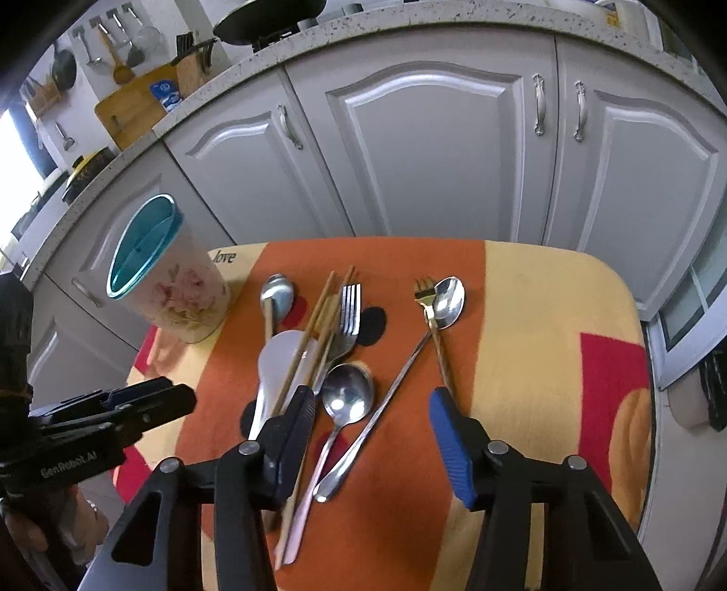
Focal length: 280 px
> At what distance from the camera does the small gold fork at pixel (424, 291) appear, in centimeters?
about 22.3 centimeters
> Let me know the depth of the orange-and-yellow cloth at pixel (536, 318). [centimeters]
about 19.1 centimeters
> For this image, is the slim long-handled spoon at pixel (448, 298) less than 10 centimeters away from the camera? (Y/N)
N
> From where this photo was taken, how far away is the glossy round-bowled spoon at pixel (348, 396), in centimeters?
about 18.1 centimeters
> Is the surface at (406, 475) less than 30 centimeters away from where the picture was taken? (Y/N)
Y
